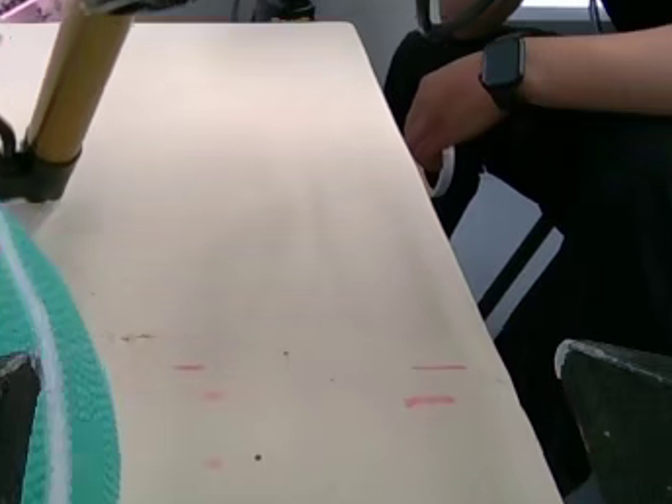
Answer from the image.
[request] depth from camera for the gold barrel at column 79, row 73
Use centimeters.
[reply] ~33.5 centimeters
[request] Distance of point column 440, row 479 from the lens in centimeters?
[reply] ~27.2 centimeters
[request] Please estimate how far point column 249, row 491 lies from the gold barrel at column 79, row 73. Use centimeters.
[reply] ~19.9 centimeters
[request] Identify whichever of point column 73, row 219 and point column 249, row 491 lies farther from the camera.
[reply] point column 73, row 219
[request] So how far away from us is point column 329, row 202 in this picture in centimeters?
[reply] ~42.6 centimeters
